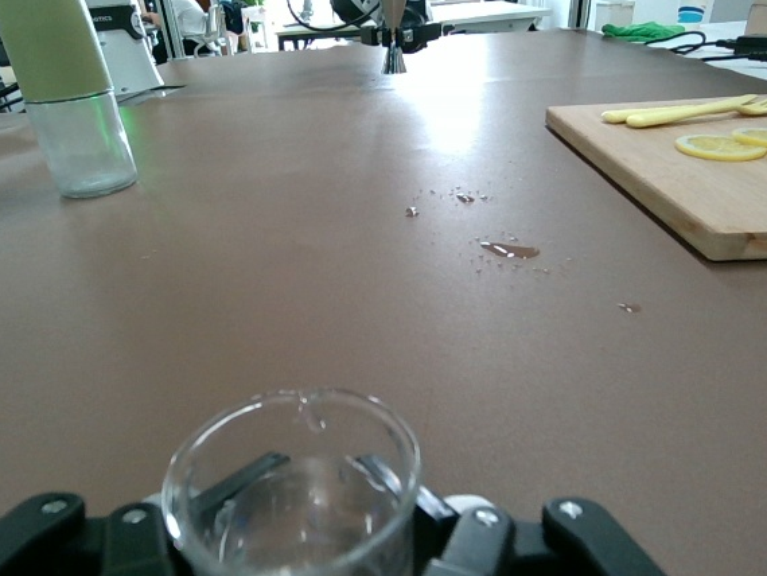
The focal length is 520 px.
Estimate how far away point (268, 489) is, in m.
0.139
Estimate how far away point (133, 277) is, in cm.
31.6
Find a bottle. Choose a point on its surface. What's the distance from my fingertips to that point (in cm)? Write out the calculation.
Where the fingertips would meet: pixel (329, 466), depth: about 16.4 cm
Bottle: pixel (58, 65), depth: about 41.1 cm
Forward = object depth - fingertip depth = 41.1 - 16.4 = 24.7 cm
Right of the fingertips: about -23.3 cm
Down from the fingertips: about -22.8 cm
Distance = sqrt(forward^2 + right^2 + down^2) = sqrt(24.7^2 + (-23.3)^2 + (-22.8)^2) = 40.9 cm
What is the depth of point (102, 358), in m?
0.245
